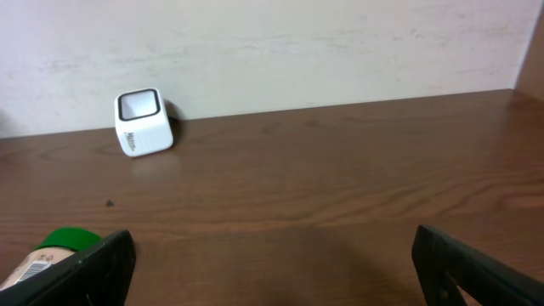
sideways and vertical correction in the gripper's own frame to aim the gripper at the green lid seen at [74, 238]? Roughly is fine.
left by 18 cm, then down by 10 cm
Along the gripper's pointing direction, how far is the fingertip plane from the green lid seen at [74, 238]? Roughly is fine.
12 cm
